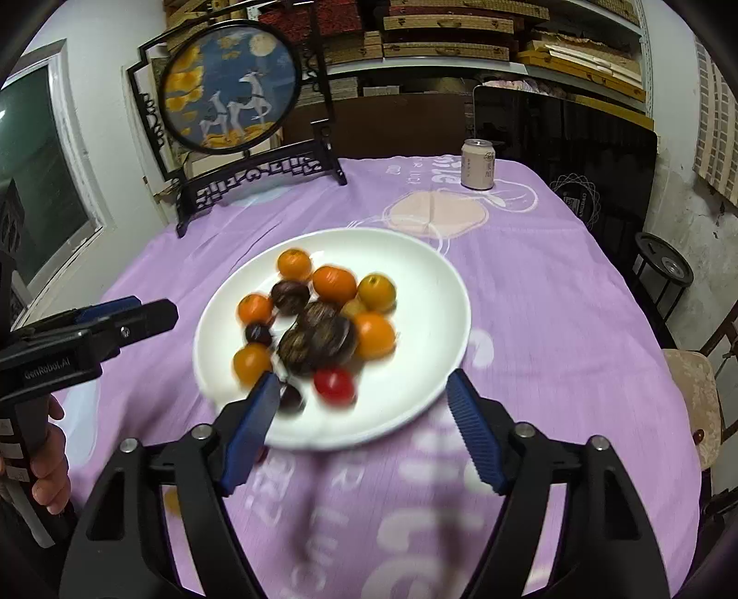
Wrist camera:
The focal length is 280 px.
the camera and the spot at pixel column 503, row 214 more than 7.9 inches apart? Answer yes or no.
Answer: Yes
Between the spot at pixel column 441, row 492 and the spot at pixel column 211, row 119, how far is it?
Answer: 26.7 inches
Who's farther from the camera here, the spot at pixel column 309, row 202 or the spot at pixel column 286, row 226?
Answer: The spot at pixel column 309, row 202
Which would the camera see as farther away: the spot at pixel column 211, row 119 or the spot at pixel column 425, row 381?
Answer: The spot at pixel column 211, row 119
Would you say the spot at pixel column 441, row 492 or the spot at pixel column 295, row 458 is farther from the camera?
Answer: The spot at pixel column 295, row 458
